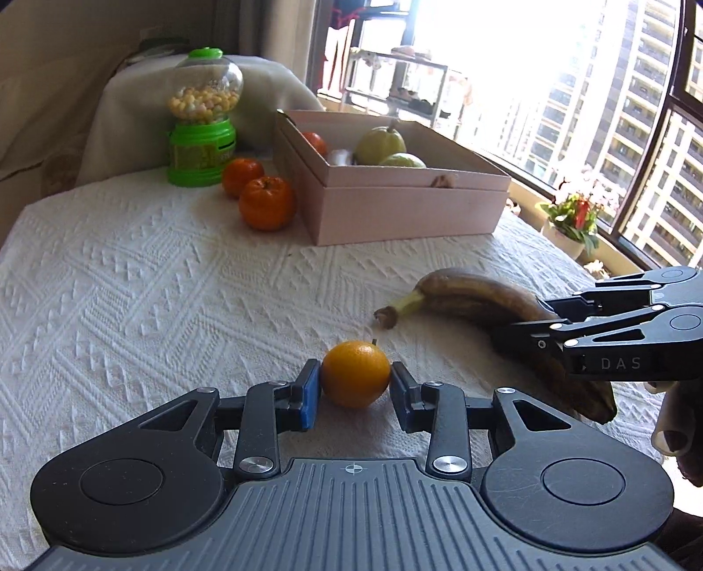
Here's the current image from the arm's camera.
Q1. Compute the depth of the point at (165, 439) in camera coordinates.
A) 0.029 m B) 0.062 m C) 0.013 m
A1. B

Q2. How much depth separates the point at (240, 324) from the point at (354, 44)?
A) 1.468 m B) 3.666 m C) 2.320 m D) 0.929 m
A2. C

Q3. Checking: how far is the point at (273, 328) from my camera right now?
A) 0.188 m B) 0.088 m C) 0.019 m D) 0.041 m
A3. A

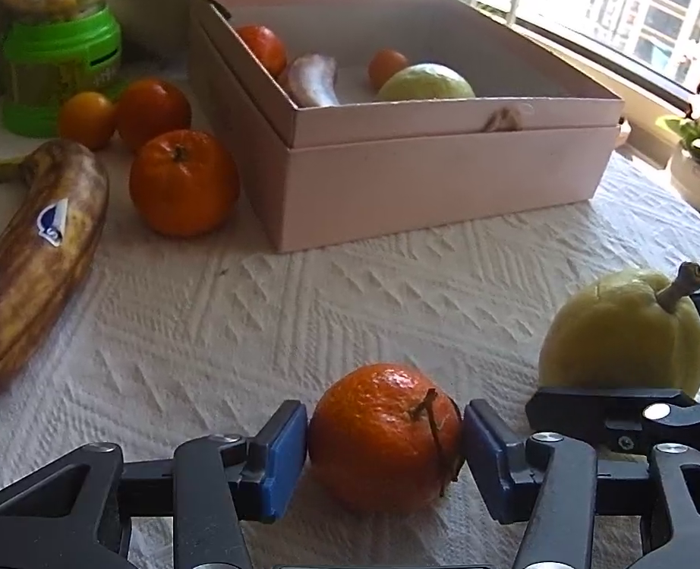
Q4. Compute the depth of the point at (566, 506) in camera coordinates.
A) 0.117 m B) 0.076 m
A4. B

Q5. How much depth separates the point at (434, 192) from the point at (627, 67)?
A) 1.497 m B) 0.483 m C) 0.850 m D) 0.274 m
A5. A

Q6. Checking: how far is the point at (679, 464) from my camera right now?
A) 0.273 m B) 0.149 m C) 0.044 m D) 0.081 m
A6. D

